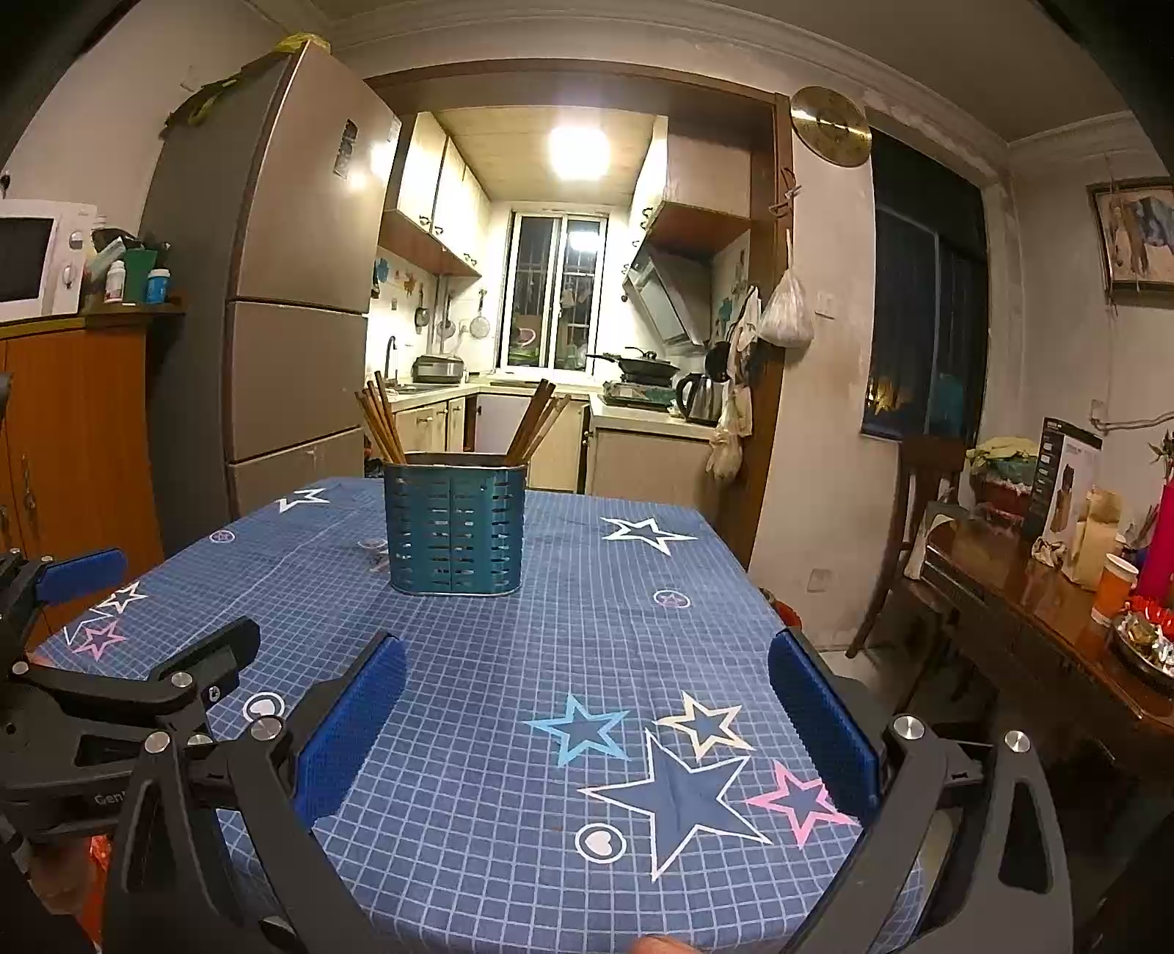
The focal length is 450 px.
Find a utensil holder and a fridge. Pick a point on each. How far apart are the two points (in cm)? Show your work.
Utensil holder: pixel (454, 508), depth ≈ 43.5 cm
Fridge: pixel (266, 197), depth ≈ 61.8 cm
Gap across the image ≈ 85.8 cm
Depth gap = 61.8 - 43.5 = 18.3 cm
Straight-line distance = √(gap across the image² + depth gap²) = √(85.8² + 18.3²) = 87.7 cm
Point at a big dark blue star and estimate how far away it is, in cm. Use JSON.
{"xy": [682, 800], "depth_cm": 23.0}
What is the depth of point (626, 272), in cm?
274.5
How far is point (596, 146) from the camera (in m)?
2.038
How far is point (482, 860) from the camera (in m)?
0.179
